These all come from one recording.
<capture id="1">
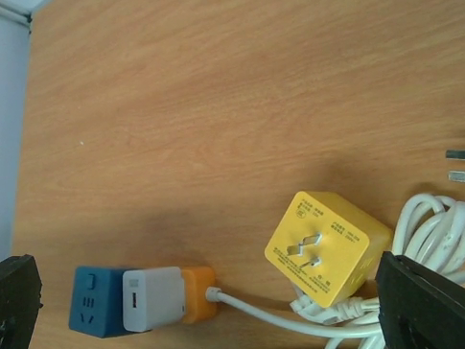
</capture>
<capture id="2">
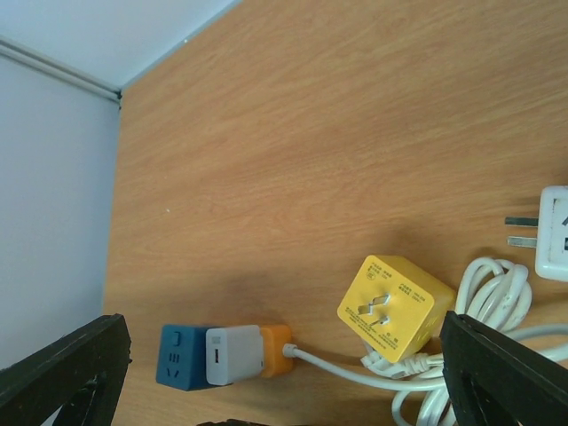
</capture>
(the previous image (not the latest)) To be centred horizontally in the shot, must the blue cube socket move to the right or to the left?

Right

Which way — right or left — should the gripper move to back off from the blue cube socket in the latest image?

Right

